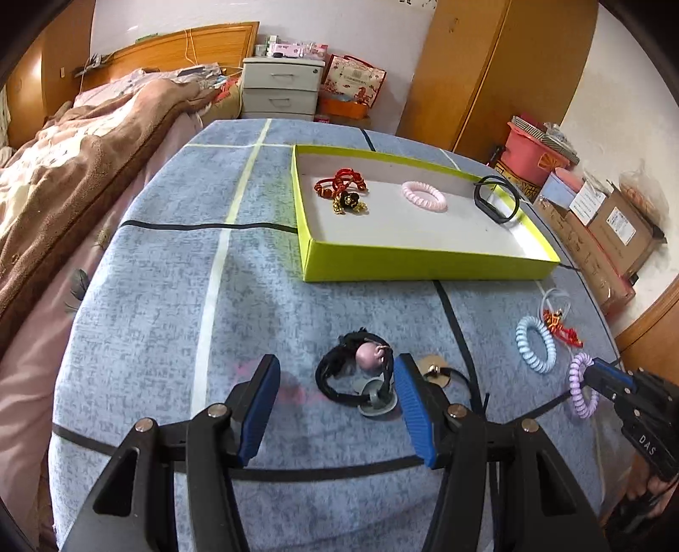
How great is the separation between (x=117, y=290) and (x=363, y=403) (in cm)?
16.6

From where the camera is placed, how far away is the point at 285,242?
181 millimetres

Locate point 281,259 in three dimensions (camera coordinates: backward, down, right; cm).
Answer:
(-17.1, -2.2, -3.6)

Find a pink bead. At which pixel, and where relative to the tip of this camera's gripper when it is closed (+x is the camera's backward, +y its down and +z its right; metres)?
[369, 356], offset (-0.001, -0.002, 0.018)

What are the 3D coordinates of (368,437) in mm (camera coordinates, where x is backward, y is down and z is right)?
(-113, 71, 16)

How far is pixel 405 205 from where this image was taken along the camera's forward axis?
24.5 centimetres

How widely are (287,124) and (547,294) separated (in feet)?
1.392

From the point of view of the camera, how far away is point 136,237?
0.152 metres

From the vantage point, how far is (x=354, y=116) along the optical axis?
1.331 meters

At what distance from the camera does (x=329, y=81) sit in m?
1.176

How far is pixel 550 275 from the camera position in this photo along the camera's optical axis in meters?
0.244

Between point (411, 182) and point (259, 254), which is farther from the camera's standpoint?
point (411, 182)

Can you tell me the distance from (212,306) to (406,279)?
0.426 feet

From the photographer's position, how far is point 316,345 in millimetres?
141

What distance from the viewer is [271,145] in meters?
0.283

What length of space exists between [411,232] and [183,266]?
0.598 ft

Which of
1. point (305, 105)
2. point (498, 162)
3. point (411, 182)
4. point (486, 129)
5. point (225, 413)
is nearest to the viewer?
point (225, 413)

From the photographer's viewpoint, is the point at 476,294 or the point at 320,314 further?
the point at 476,294
